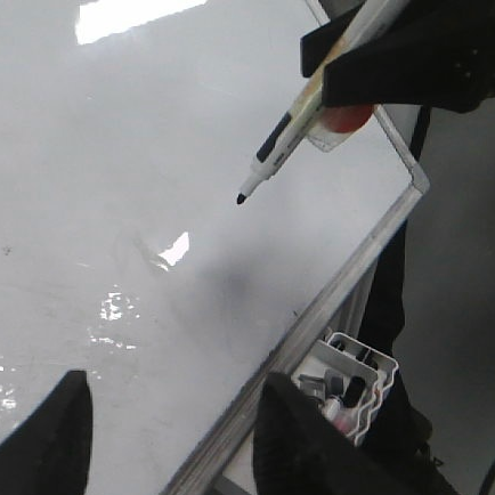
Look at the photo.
Query: How far left/right must the TCP travel to sit in line with the marker near x=373, y=19, in inches? Answer in a sentence.
Result: Seen from the wrist camera, the marker near x=373, y=19 is offset from the fingertips by 3.4 inches right.
Query: Does the TCP fall short of the marker near x=373, y=19 after 4 inches along its heading? Return a boolean.
Result: true
